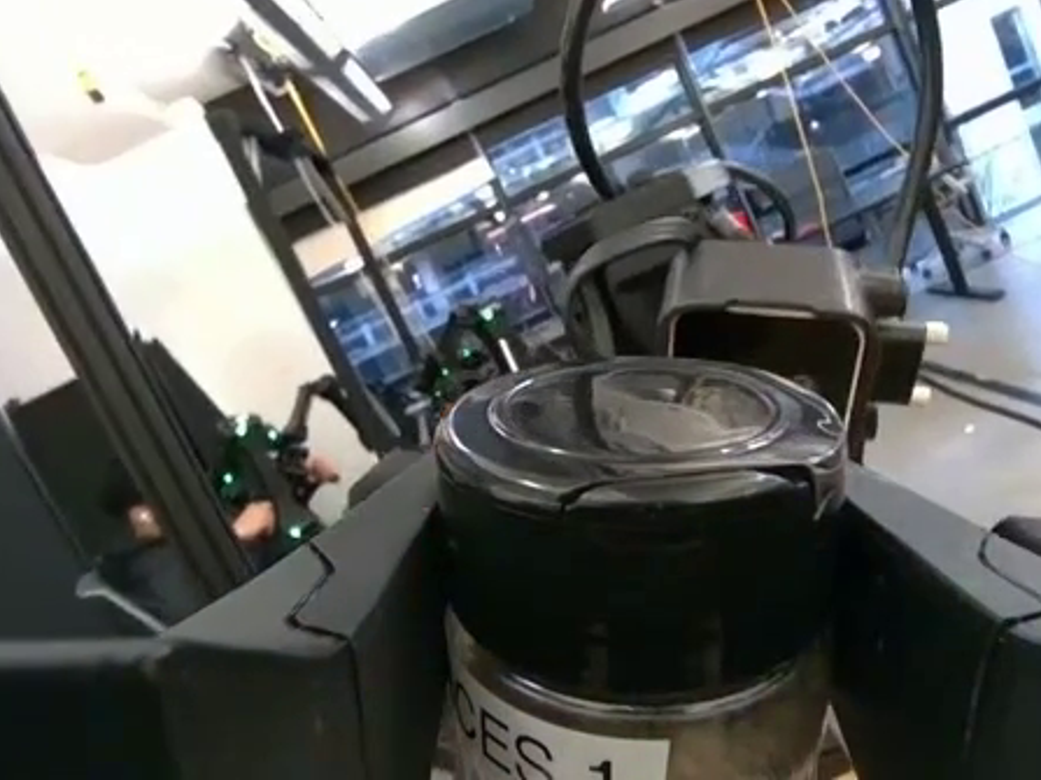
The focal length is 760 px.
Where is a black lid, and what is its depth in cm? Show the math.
Pixel: (646, 469)
Edge pixels: (448, 528), (825, 528)
Size in the image = 825 - 448 = 377 px
True size: about 3.9 cm
Distance = focal length * true size / size in the image = 760 * 3.9 / 377 = 7.9 cm
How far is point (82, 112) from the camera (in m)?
3.222
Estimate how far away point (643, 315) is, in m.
0.227
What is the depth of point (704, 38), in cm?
454.7
